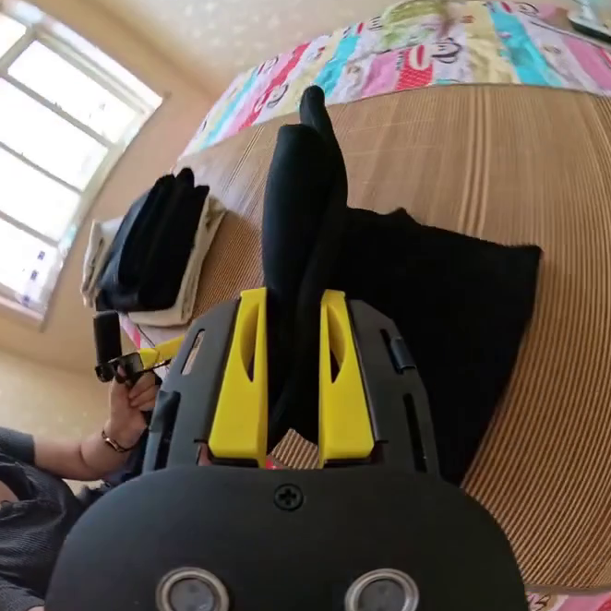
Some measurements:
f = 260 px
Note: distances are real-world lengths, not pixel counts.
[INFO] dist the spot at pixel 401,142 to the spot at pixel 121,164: 1819 mm
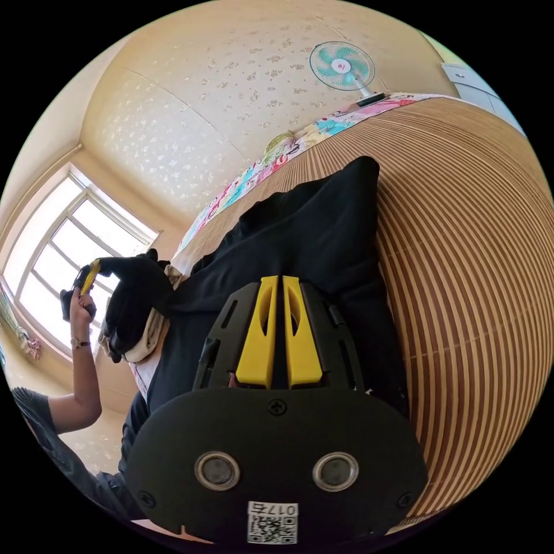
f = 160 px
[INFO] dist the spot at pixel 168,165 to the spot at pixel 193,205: 553 mm
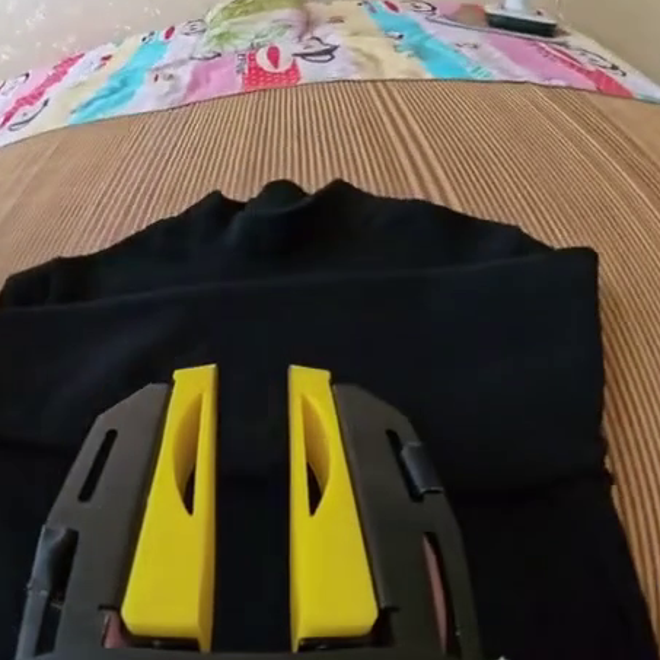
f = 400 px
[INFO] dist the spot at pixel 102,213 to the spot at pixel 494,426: 413 mm
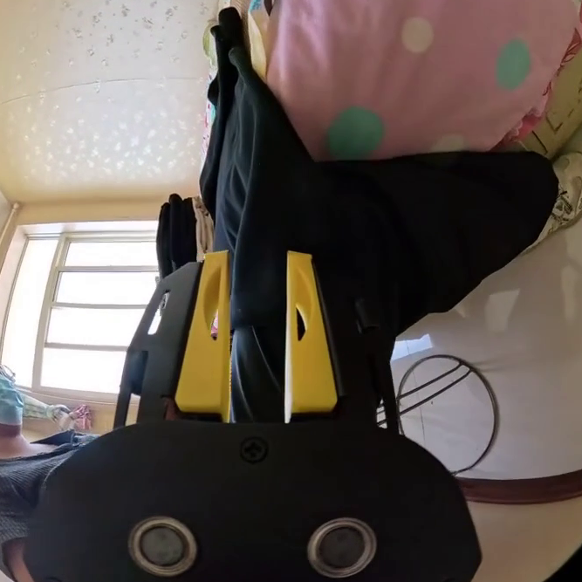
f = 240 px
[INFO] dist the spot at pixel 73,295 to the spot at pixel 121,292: 558 mm
